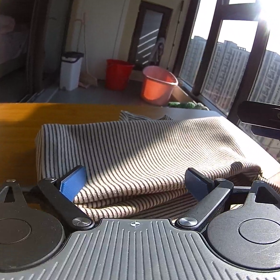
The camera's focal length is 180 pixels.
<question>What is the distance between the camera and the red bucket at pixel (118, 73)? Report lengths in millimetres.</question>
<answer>I'd estimate 1978 mm.</answer>
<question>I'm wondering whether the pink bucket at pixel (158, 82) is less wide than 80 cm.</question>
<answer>yes</answer>
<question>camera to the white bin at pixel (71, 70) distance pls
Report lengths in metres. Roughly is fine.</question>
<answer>It's 1.66 m away.</answer>
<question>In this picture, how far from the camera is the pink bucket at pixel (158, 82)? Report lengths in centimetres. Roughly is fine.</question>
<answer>Estimated at 183 cm.</answer>
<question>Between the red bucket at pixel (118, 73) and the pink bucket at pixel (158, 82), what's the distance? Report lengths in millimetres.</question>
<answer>That's roughly 474 mm.</answer>
